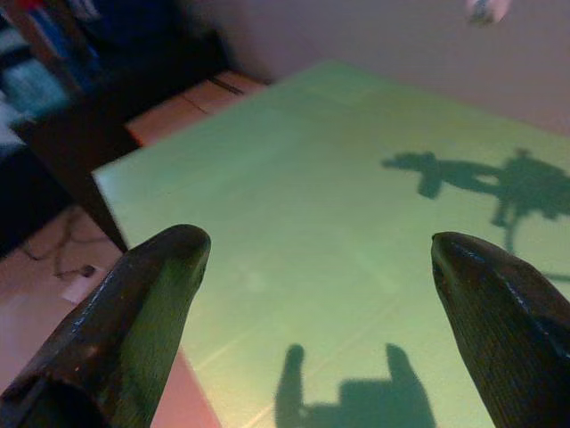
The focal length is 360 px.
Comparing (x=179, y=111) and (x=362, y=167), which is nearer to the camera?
(x=362, y=167)

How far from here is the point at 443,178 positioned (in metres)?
0.378

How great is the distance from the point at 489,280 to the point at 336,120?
0.433m

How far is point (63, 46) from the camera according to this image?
0.969 m

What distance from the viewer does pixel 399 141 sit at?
0.432 m

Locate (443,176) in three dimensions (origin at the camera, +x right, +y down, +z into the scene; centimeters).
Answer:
(16.2, -3.8, 38.0)

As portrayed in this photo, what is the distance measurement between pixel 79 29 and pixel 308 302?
1.054 metres

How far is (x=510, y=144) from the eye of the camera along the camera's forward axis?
0.394 meters

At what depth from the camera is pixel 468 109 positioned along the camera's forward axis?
450 mm

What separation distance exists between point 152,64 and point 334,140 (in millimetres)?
588

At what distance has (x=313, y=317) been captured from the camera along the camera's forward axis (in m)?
0.301

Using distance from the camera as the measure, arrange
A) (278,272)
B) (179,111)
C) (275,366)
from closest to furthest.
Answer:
1. (275,366)
2. (278,272)
3. (179,111)

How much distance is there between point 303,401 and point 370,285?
0.107 metres

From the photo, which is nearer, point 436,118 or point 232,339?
point 232,339

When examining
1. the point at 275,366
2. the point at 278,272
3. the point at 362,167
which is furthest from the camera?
the point at 362,167

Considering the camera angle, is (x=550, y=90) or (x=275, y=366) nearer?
(x=275, y=366)

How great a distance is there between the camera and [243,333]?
0.303 metres

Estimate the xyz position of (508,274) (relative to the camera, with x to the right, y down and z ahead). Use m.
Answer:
(0.044, 0.012, 0.072)

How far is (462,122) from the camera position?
1.426ft

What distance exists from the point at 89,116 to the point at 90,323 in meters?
0.892

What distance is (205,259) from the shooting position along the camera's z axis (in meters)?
0.105

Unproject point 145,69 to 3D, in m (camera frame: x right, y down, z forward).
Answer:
(-0.328, -0.330, 0.835)

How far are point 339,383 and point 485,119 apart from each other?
34.7cm
